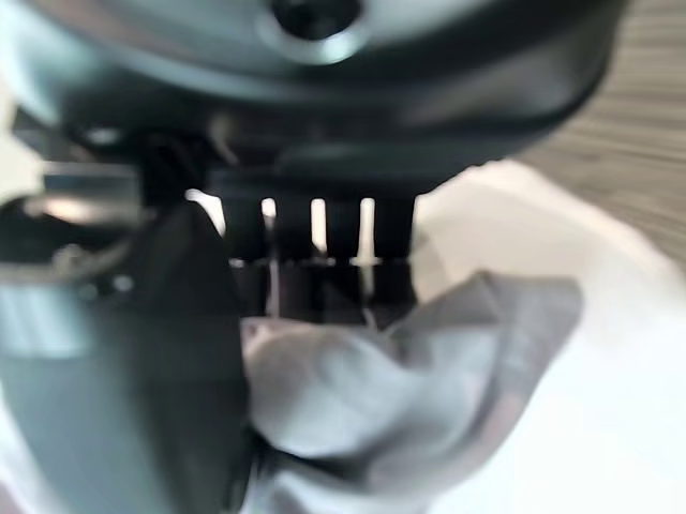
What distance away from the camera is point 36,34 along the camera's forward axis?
43mm

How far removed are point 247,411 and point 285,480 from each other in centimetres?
2.3

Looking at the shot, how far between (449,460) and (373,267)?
0.065 metres

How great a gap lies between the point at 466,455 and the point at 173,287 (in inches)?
3.54

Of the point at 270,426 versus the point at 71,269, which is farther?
the point at 270,426

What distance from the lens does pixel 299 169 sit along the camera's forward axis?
0.069 meters

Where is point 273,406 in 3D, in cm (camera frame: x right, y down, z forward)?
(-1.7, 3.5, 8.1)

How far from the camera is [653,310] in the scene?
0.439 ft

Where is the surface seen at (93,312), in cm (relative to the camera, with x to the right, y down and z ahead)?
(-3.6, 0.6, 4.8)

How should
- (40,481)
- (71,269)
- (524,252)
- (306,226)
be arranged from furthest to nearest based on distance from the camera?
1. (524,252)
2. (306,226)
3. (40,481)
4. (71,269)

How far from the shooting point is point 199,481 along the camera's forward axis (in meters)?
0.068

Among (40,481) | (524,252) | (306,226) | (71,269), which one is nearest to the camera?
(71,269)

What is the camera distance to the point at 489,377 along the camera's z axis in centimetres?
9.1

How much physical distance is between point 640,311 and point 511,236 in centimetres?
6.9

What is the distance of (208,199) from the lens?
7.9 centimetres

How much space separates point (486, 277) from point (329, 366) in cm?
6.0

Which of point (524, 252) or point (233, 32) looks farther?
point (524, 252)

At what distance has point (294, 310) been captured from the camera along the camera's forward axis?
0.351ft

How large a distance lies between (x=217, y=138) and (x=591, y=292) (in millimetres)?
182

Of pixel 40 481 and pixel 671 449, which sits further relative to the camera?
pixel 671 449

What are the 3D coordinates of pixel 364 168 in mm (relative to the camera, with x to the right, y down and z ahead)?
(5, -21, 67)

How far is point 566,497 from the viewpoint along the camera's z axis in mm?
120

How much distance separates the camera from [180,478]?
0.208ft
